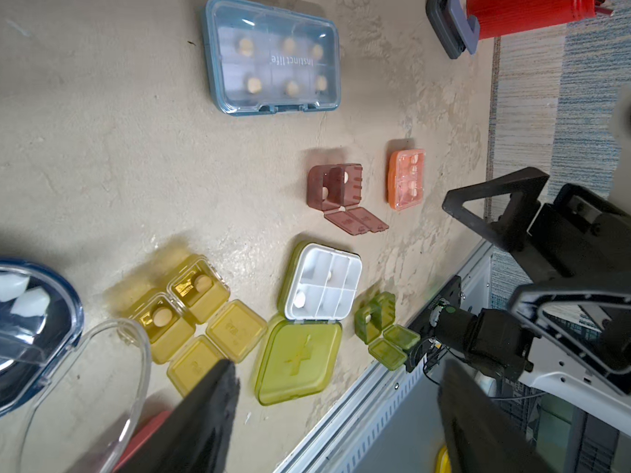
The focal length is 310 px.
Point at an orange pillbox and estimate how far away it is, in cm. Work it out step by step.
Pixel: (405, 179)
Endpoints: (404, 208), (406, 149)
Size in pixels = √((406 - 404)² + (208 - 149)²) = 59 px
Actual size ≈ 6.8 cm
Depth = focal length × actual size / size in pixels = 310 × 6.8 / 59 = 35.7 cm
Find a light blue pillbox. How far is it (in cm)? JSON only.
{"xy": [269, 57], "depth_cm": 21.6}
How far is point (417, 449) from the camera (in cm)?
57.5
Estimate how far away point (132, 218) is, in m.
0.18
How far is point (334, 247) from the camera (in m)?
0.32
